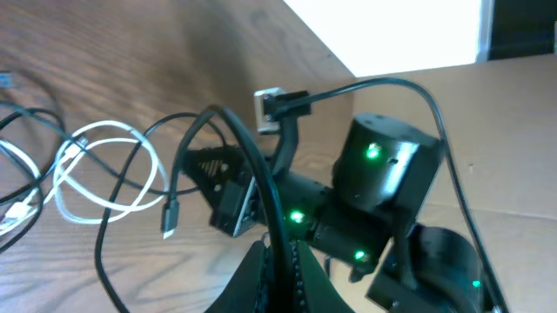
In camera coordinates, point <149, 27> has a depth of 14.7 inches.
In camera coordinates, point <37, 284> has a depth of 11.6 inches.
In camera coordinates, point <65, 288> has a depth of 12.4 inches.
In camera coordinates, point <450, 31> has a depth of 27.5 inches.
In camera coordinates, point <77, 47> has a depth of 12.2 inches.
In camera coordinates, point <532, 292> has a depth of 26.9 inches.
